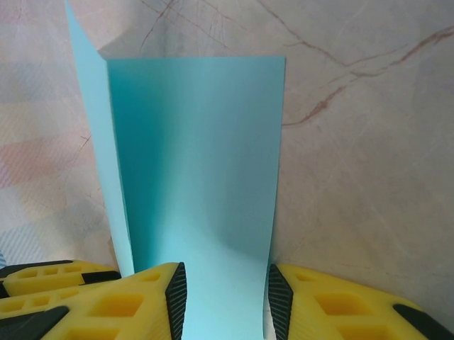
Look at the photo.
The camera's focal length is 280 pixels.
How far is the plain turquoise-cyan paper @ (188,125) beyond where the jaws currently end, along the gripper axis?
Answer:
About 2.5cm.
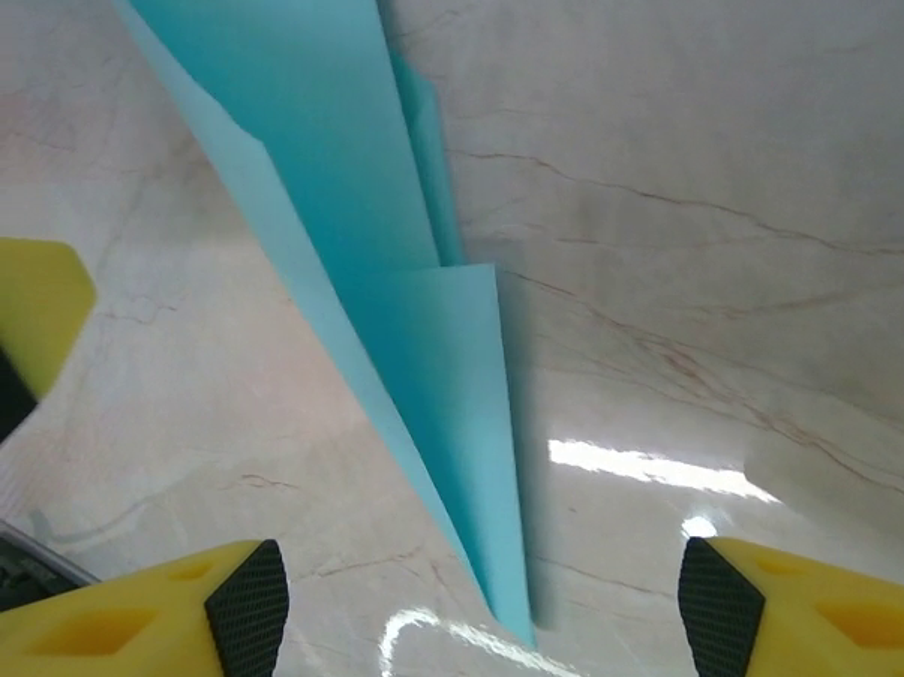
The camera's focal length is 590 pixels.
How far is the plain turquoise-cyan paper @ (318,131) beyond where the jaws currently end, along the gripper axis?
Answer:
About 9.1cm.
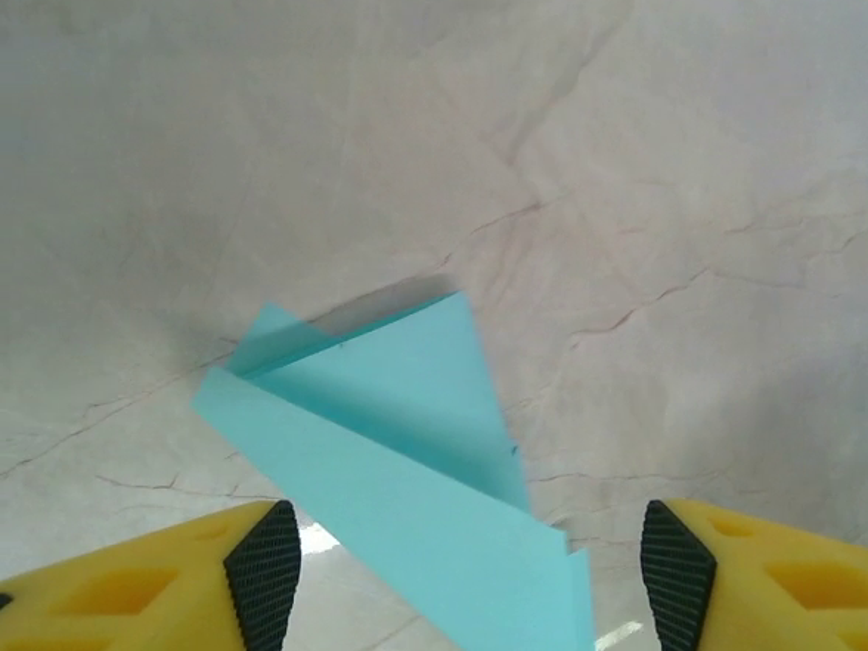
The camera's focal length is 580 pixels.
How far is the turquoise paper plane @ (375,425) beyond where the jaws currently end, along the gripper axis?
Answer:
About 6.8cm.
